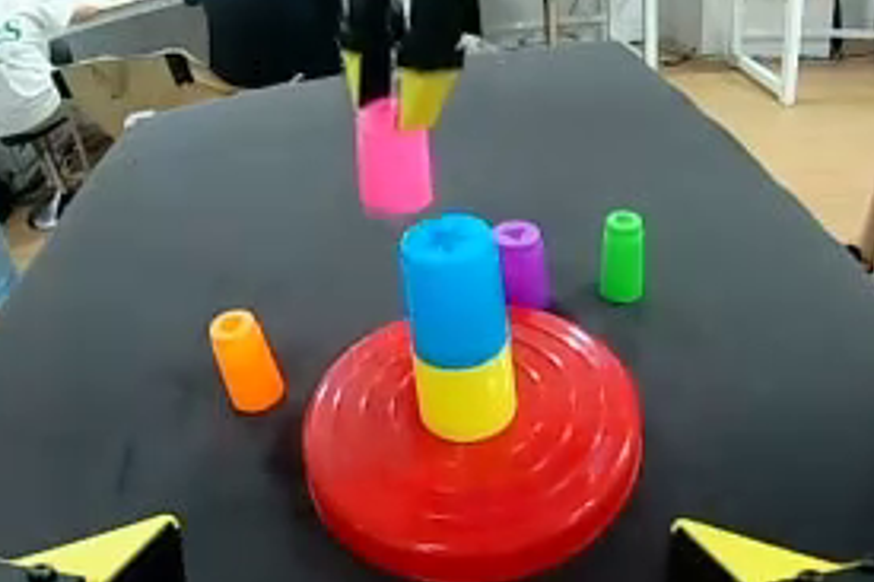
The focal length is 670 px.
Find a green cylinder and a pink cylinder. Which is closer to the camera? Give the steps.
Green cylinder: at (621, 284), depth ≈ 40.4 cm
Pink cylinder: at (395, 157), depth ≈ 34.8 cm
Compare the depths: 34.8 < 40.4
Answer: pink cylinder
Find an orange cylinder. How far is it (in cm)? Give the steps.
Position in the image: (246, 364)
Edges: (223, 313), (265, 409)
Span in the image = √((265 − 223)² + (409 − 313)²) = 105 px
Physical span ≈ 6.0 cm
Depth = focal length × physical span ÷ span in the image = 670 × 6.0 ÷ 105 = 38.3 cm
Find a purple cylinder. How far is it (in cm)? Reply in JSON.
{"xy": [522, 252], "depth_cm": 38.6}
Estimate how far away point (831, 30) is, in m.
2.761
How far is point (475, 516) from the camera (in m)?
0.273
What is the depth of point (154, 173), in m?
0.688
